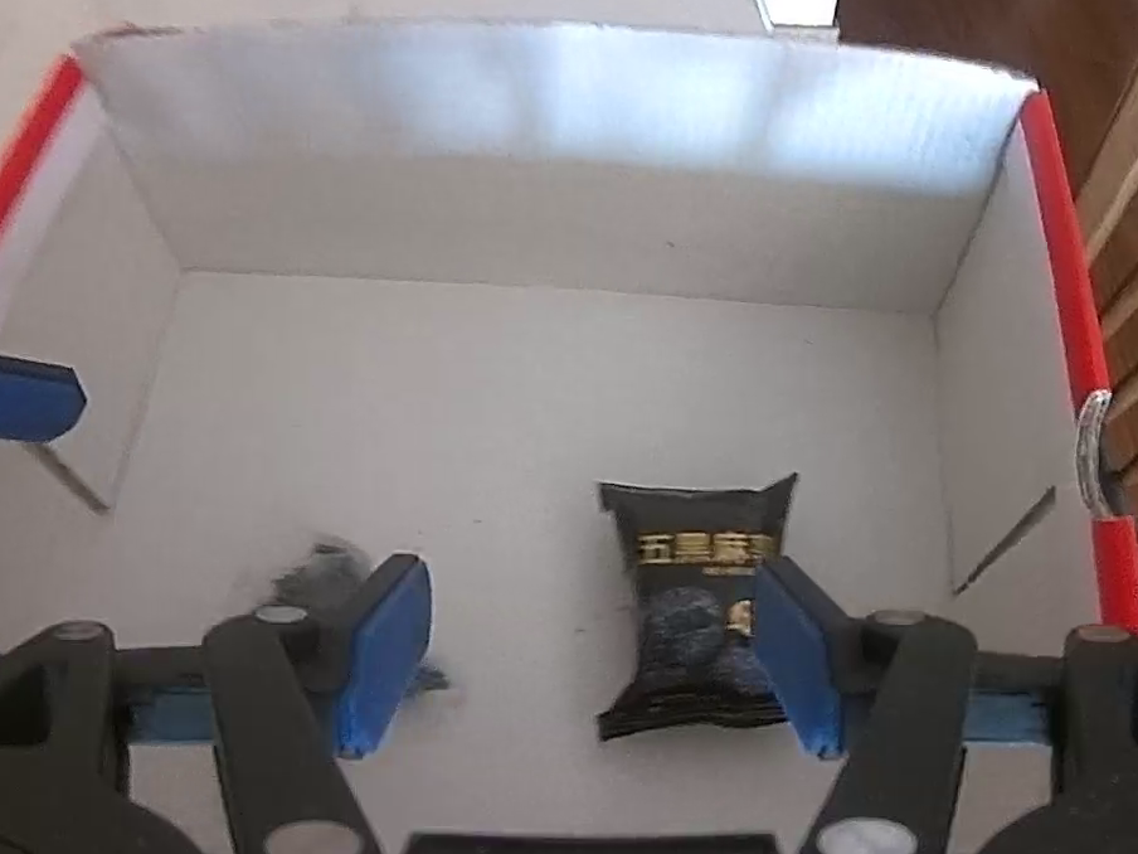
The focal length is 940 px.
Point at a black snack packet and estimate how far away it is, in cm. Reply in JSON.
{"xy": [694, 551], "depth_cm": 23.6}
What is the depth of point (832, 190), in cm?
26.4
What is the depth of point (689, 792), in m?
0.230
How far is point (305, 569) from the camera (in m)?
0.247
